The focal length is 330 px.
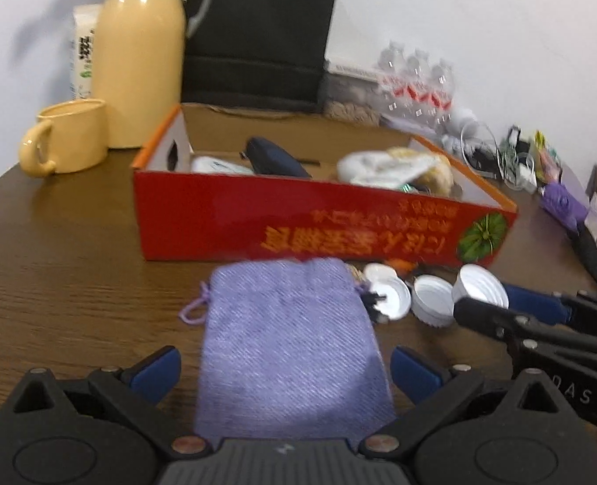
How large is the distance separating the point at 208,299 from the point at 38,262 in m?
0.147

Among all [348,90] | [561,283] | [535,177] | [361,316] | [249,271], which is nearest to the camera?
[361,316]

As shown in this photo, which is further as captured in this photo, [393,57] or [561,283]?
[393,57]

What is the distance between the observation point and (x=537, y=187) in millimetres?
694

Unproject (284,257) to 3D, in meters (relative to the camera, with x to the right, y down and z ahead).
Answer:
(-0.010, 0.011, 0.242)

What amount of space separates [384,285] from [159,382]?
0.164 metres

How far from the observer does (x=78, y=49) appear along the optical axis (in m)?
0.372

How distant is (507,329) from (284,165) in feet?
0.698

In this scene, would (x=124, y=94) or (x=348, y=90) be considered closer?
(x=124, y=94)

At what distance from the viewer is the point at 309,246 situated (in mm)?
240

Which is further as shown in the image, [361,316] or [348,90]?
[348,90]

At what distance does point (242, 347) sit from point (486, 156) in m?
0.767

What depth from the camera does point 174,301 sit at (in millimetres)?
196

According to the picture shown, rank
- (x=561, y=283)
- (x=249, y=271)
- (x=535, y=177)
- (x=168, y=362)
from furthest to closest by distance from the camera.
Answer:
1. (x=535, y=177)
2. (x=561, y=283)
3. (x=249, y=271)
4. (x=168, y=362)

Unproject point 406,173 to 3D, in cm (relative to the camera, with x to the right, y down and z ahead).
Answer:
(10.2, -6.6, 29.8)

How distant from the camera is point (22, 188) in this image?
28.5 cm

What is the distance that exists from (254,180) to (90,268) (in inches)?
5.35

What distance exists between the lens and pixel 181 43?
38.9 cm

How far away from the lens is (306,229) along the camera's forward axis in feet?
0.753

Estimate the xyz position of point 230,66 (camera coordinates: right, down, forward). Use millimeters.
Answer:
(-114, -306, 503)

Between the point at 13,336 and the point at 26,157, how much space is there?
226 mm

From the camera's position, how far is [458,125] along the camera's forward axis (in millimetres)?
659

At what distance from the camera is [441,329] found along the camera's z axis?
217mm
